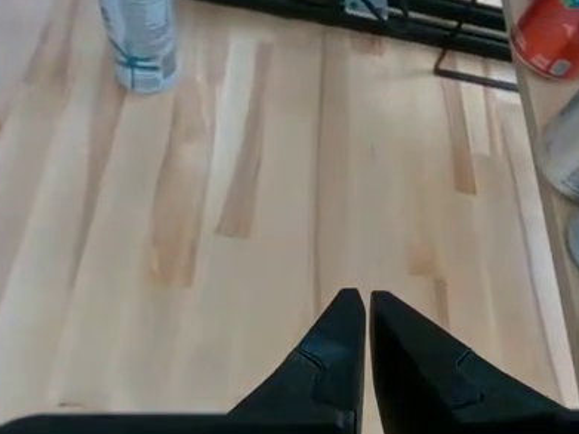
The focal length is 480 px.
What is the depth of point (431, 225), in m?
0.460
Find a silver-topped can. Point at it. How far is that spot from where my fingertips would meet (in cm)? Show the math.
Where the fingertips would meet: at (376, 313), depth ≈ 10.9 cm
Silver-topped can: at (136, 0), depth ≈ 36.0 cm
Forward = object depth − fingertip depth = 36.0 − 10.9 = 25.1 cm
Right of the fingertips ≈ -15.6 cm
Down from the fingertips ≈ -19.3 cm
Straight-line distance = √(forward² + right² + down²) = √(25.1² + (-15.6)² + (-19.3)²) = 35.3 cm
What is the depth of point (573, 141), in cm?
28.7
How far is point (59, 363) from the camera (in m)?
0.337
